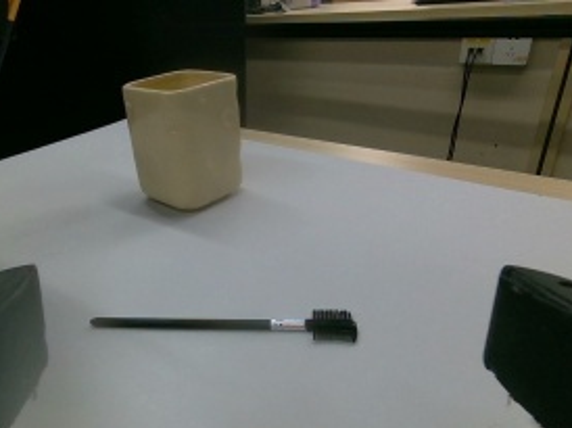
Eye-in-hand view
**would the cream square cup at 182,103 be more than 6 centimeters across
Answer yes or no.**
Yes.

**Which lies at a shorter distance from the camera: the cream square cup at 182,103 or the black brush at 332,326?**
black brush

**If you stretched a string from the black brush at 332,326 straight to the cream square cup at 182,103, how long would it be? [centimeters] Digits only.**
21.5

